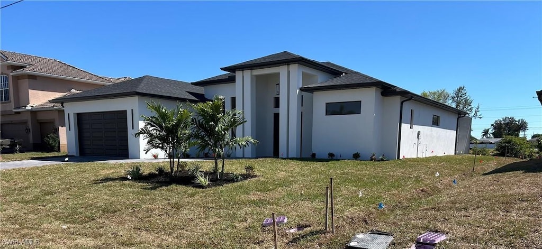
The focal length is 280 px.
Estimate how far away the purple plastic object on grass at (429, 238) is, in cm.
349.8
